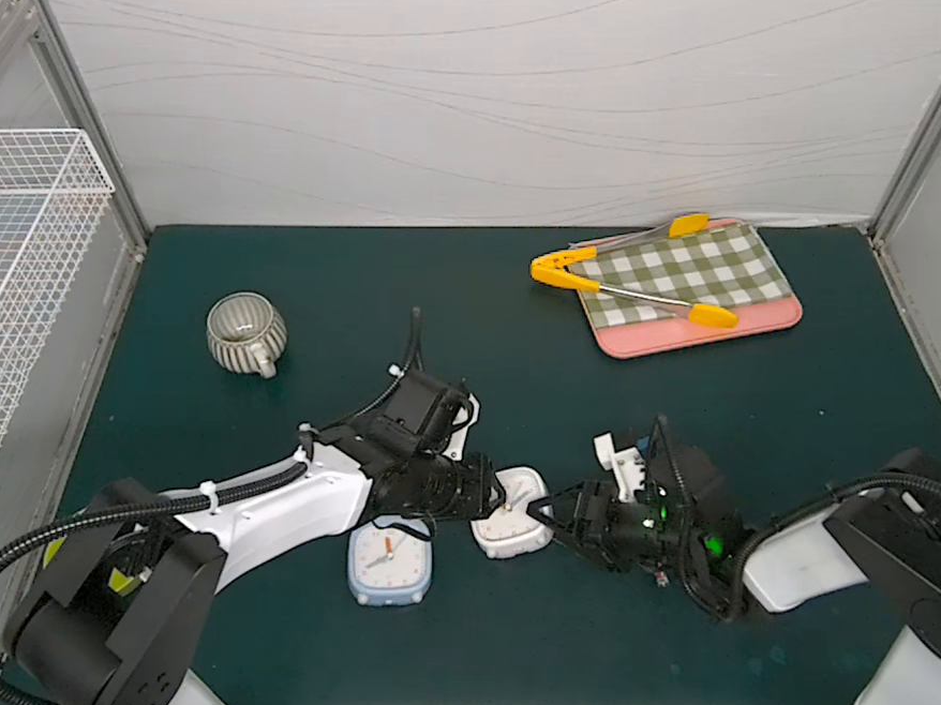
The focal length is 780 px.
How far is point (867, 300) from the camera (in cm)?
116.8
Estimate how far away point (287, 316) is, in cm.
107.6
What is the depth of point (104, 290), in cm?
118.5
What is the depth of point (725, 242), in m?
1.220
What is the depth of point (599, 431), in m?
0.889
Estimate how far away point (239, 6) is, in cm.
99.1
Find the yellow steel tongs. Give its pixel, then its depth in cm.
(549, 268), 115.1 cm
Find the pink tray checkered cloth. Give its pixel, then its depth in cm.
(656, 291), 115.4 cm
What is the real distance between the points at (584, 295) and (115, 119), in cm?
70.8
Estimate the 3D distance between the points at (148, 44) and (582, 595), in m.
0.867
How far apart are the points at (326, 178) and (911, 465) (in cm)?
88.2
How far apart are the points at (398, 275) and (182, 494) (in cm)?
68.7
